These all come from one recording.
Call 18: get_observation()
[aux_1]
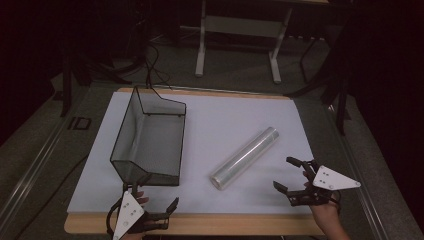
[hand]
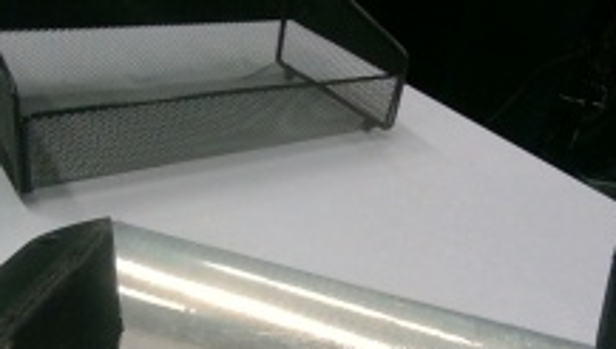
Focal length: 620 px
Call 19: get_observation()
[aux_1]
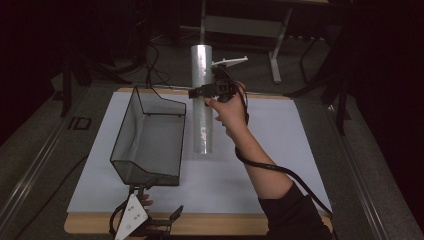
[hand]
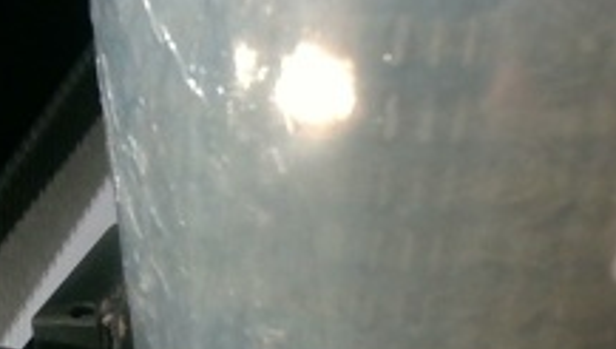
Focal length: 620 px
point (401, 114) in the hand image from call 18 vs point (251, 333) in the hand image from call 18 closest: Point (251, 333) in the hand image from call 18
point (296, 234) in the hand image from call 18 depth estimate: 397 mm
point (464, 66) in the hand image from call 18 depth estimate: 1905 mm
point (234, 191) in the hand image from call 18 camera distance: 430 mm
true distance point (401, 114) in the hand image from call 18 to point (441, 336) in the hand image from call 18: 384 mm
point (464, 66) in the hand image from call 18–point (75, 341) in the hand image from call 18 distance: 1926 mm
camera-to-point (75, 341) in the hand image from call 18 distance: 77 mm
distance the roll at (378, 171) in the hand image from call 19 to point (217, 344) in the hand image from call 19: 24 mm
